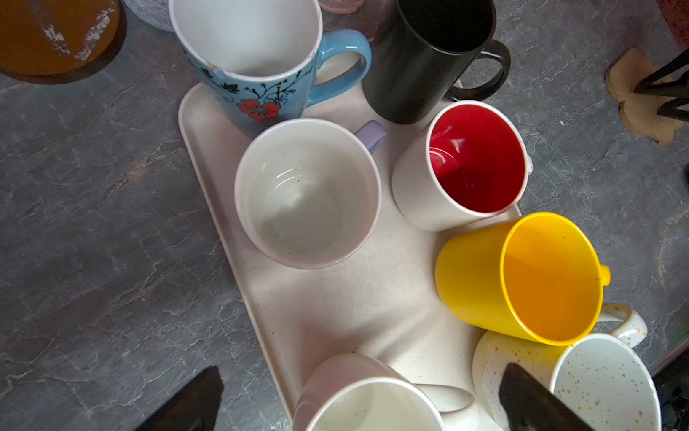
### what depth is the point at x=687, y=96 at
28.5 cm

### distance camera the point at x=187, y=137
24.6 cm

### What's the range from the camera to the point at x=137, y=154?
24.4 cm

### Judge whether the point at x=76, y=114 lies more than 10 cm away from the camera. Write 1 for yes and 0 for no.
1

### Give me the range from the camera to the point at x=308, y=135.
18.9 cm

